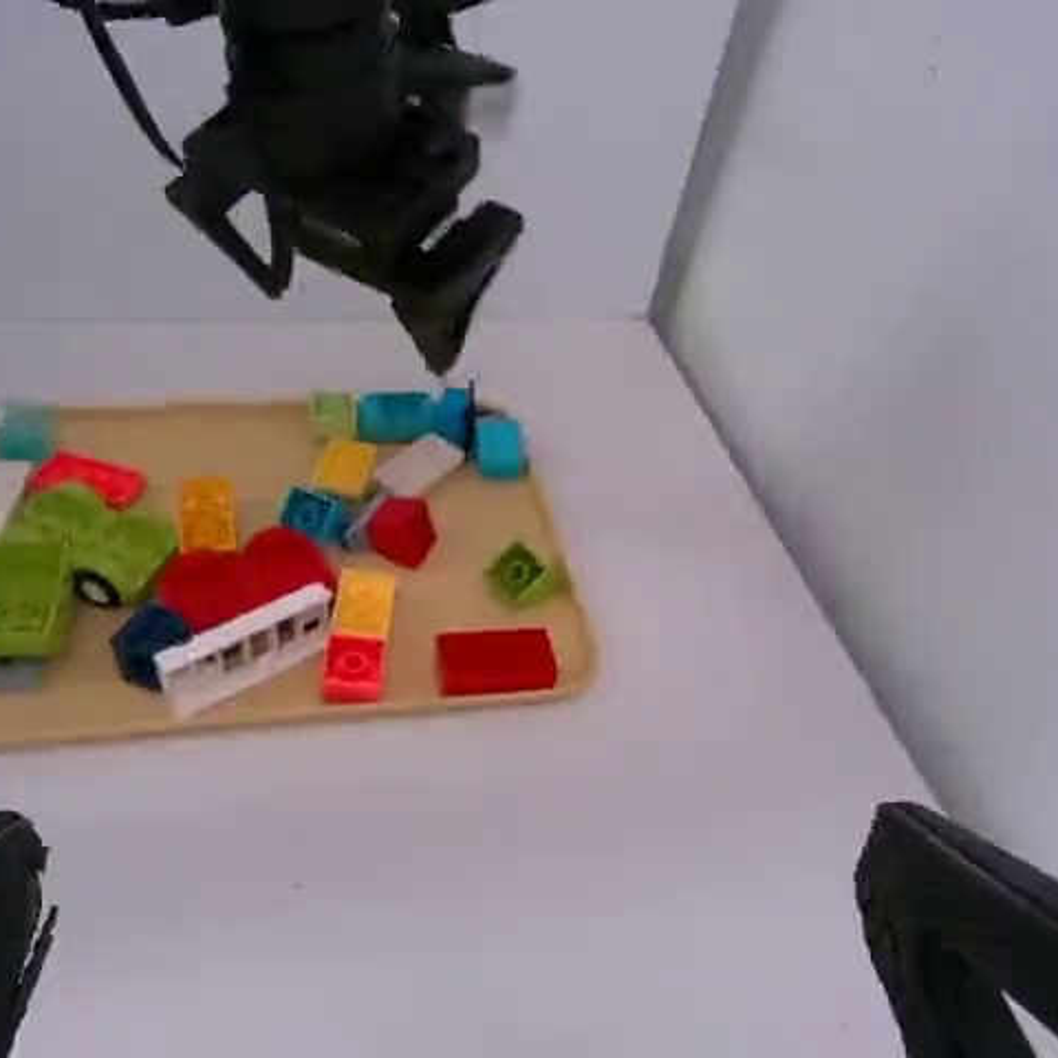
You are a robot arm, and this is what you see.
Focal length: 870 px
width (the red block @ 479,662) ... 0.035 m.
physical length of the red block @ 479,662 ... 0.065 m.
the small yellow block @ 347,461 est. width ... 0.035 m.
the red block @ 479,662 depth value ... 0.476 m.
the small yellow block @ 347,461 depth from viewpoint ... 0.579 m.
